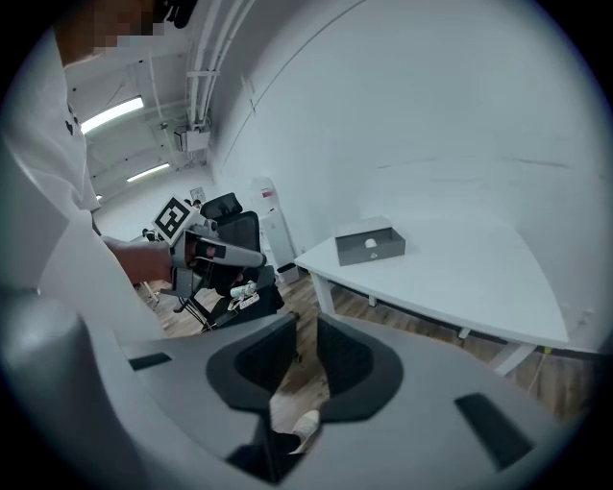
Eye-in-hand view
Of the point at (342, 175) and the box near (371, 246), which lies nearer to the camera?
The box near (371, 246).

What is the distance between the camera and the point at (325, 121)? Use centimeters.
75.2 cm.

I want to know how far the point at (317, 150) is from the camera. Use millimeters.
904 mm.

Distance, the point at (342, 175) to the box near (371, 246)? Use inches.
24.3 in.

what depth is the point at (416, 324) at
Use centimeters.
80.6 cm.

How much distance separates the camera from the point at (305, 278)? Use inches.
66.3 in.

